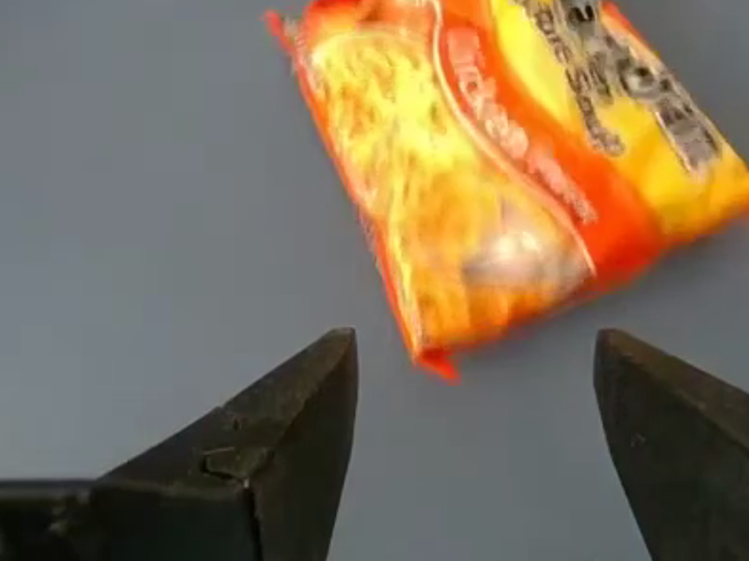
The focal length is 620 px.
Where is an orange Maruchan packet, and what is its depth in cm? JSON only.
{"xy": [537, 162], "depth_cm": 16.8}
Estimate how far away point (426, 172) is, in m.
0.173
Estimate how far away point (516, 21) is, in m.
0.179
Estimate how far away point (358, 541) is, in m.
0.184
